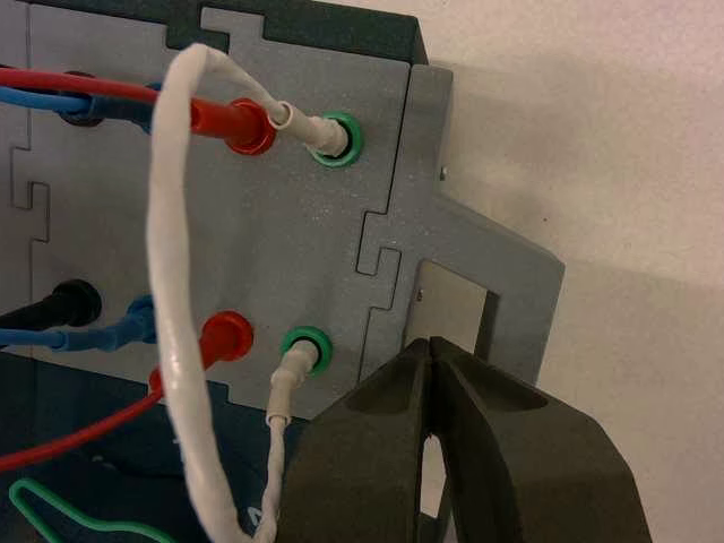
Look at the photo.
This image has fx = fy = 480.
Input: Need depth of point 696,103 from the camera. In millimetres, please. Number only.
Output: 136
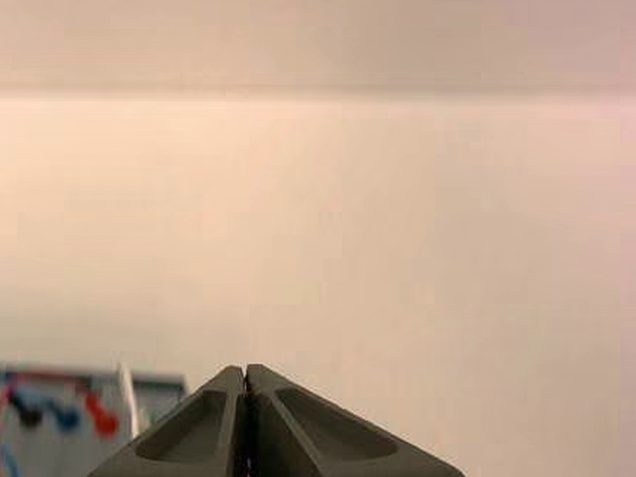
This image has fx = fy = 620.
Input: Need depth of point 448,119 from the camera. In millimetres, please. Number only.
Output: 537
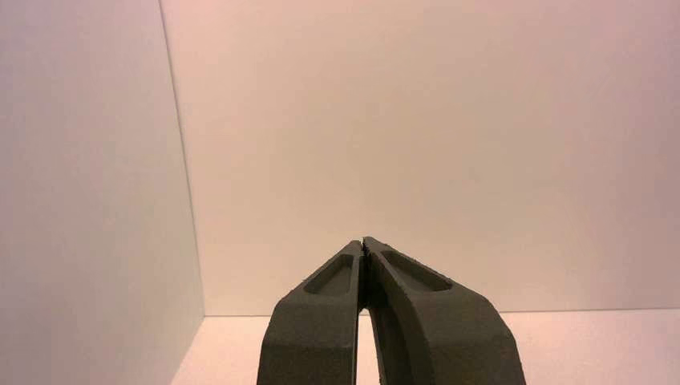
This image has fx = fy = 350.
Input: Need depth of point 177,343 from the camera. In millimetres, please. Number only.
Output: 491
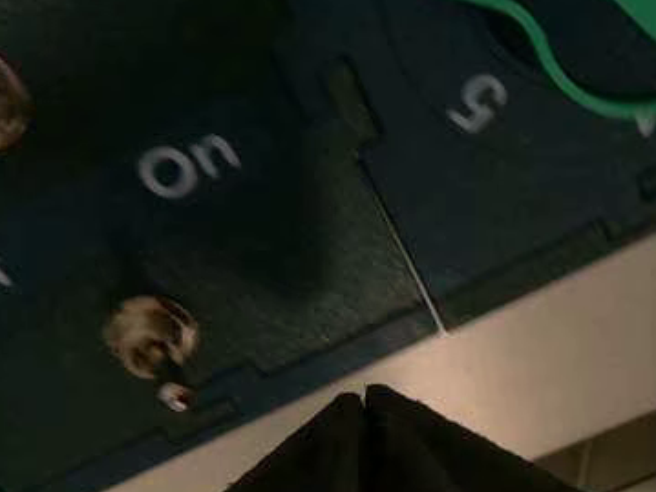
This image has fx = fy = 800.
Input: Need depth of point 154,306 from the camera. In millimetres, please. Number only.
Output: 146
